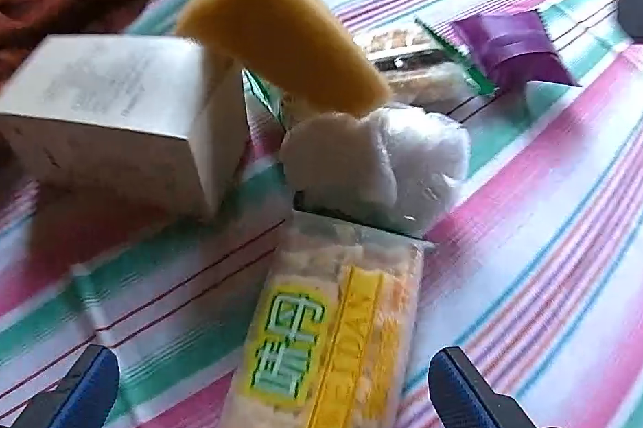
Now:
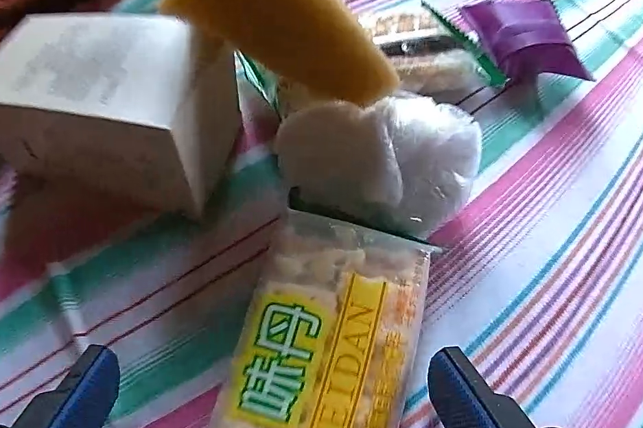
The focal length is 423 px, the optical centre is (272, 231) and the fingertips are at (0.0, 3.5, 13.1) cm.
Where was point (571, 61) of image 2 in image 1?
[557, 69]
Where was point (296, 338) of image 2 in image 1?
[302, 324]
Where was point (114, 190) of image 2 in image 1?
[133, 196]
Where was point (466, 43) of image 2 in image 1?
[456, 56]
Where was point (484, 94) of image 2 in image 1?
[474, 103]
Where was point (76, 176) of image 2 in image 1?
[99, 186]
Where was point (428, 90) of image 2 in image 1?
[421, 101]
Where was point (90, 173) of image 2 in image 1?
[110, 183]
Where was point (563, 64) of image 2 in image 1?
[550, 72]
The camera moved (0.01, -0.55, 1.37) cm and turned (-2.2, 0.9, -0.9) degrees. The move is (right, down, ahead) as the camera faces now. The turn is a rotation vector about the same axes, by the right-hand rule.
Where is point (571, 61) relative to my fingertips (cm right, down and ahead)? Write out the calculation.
Same point in image 1: (557, 69)
Lens distortion: too large to triangulate
Depth by eye ≈ 15.6 cm
Right of the camera ≈ 14.7 cm
Down from the camera ≈ -8.4 cm
From the fingertips = (right, down, depth) − fingertips = (14.7, -8.4, 15.6) − (0.0, 3.5, 13.1) = (14.7, -11.9, 2.5) cm
Would the fingertips close on that exact spot? no
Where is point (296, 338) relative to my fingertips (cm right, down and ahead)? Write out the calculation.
Same point in image 1: (302, 324)
Lens distortion: small
With the camera's turn undone = (302, 324) rotated by (2.2, -0.9, 0.9) degrees = (294, 307)
Disparity in y = 307 − 338 = -31 px
Pixels from centre = 307 − 231 = 76 px
Depth = (focal length × move down − pixels from centre × move ahead) / disparity = (423 × (-0.55) − 76 × 1.37) / (-31) = (-232.65 − 104.12) / (-31) = -336.77 / (-31) = 10.9 cm
Right of the camera = (x − centre x) × depth / focal length = (296 − 272) × 10.9 / 423 = 0.6 cm
Down from the camera = (y − centre y) × depth / focal length = (338 − 231) × 10.9 / 423 = 2.8 cm
From the fingertips = (right, down, depth) − fingertips = (0.6, 2.8, 10.9) − (0.0, 3.5, 13.1) = (0.6, -0.7, -2.2) cm
Would the fingertips close on that exact spot? maybe
